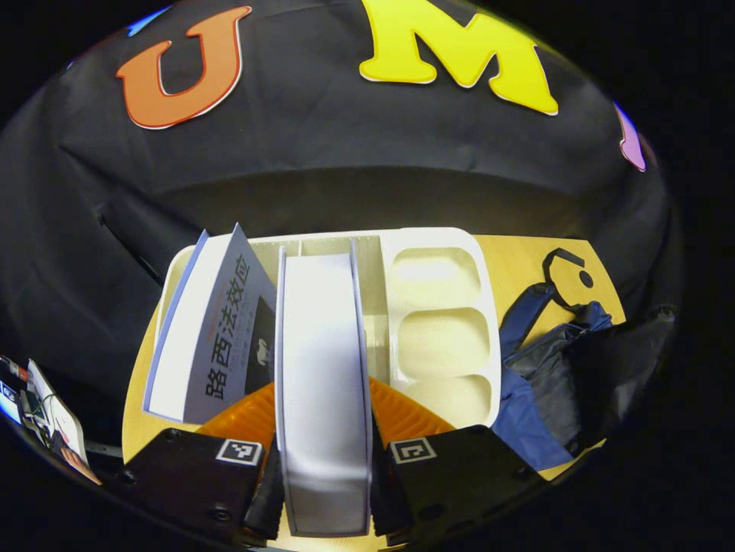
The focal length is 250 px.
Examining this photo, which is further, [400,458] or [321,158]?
[321,158]

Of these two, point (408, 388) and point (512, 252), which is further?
point (512, 252)

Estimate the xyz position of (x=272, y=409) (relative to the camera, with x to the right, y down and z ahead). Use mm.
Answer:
(-42, 73, 93)

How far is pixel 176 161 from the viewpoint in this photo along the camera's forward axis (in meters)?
0.290

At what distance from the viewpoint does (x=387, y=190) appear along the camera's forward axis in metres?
0.383

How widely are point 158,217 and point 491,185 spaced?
707 millimetres

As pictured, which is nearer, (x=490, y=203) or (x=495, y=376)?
(x=495, y=376)

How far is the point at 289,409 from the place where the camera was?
0.091 metres

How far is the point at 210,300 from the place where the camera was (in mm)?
112

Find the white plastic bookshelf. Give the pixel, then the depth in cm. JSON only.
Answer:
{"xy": [444, 321], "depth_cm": 21.4}

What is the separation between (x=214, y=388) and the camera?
0.321ft

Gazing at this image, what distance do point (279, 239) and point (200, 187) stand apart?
292 mm

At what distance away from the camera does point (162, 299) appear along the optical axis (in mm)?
189

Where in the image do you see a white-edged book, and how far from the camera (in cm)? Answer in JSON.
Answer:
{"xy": [321, 384], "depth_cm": 10.2}

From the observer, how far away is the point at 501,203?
0.401m

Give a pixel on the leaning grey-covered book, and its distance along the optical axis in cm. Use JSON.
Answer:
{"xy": [222, 330], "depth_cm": 11.9}

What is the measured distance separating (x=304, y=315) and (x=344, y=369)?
39mm

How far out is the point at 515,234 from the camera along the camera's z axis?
48.8cm

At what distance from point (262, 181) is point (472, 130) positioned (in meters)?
0.356

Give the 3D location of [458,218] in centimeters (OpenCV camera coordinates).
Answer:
(18.2, -12.7, 44.4)
